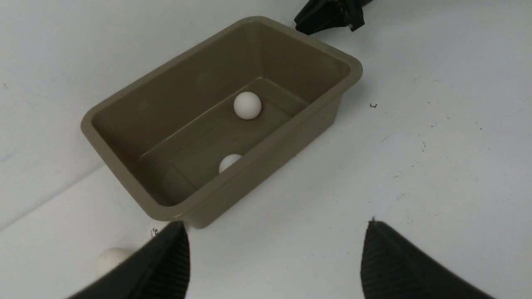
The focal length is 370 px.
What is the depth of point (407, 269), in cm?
8.7
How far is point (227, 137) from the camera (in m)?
0.544
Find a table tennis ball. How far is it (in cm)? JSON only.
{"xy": [246, 105], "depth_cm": 53.9}
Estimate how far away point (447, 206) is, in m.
0.435
